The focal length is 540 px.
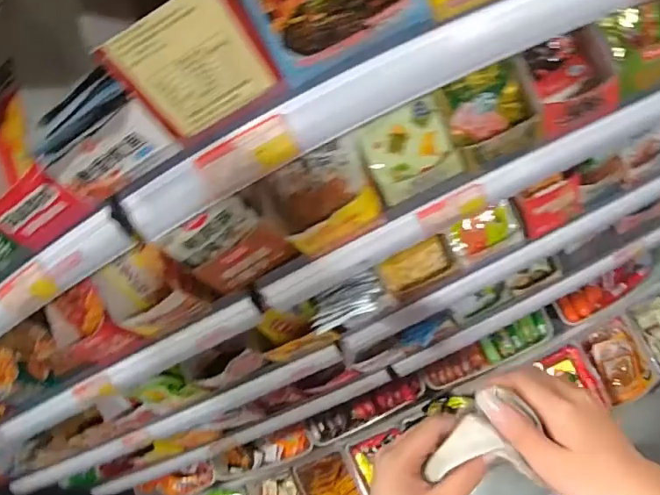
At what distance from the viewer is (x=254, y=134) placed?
0.36m

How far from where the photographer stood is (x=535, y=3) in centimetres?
32.7

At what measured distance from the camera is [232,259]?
1.751ft

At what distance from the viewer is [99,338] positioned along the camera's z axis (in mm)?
565

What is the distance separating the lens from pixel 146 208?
1.270 ft

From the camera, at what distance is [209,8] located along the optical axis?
286mm

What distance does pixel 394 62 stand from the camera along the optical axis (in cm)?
34.8

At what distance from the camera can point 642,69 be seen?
1.446 feet
